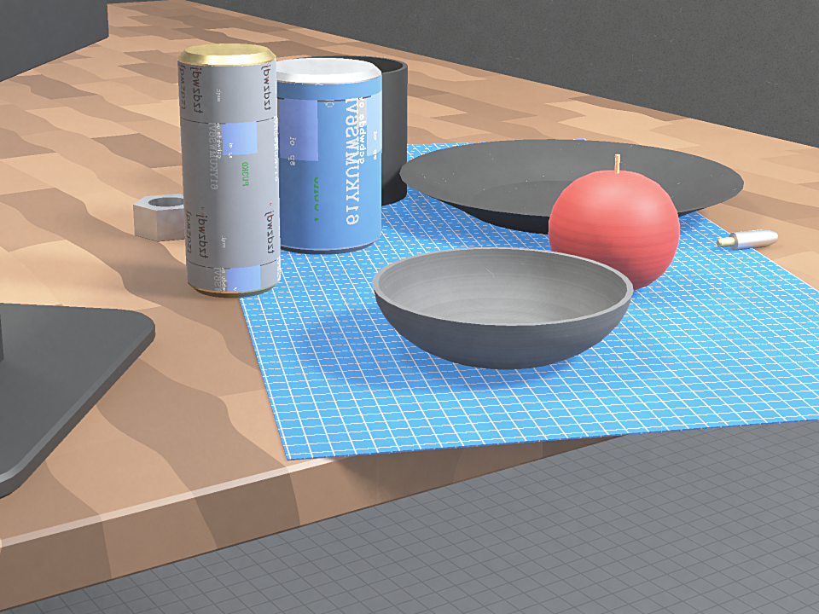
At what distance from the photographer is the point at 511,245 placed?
91.3 centimetres

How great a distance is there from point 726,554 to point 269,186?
1.569 metres

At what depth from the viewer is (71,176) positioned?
3.559 feet

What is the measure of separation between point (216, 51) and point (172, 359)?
6.87 inches

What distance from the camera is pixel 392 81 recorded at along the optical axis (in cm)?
98.3

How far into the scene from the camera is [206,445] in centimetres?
61.8

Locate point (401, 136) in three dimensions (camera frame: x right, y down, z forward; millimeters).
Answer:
(-6, -118, 1005)

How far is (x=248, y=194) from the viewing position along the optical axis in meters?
0.787

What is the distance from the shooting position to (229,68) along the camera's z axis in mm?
763

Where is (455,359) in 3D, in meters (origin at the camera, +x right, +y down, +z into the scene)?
(0.022, 0.025, 0.687)

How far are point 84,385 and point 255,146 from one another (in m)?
0.187

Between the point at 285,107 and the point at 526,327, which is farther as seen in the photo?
the point at 285,107

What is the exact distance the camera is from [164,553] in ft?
1.883

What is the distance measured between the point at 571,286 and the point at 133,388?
0.234 meters

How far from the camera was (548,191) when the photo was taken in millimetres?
1031

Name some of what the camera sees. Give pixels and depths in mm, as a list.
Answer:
- plate (551, 170): 1072 mm
- bowl (502, 299): 771 mm

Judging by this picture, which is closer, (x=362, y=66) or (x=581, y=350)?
(x=581, y=350)
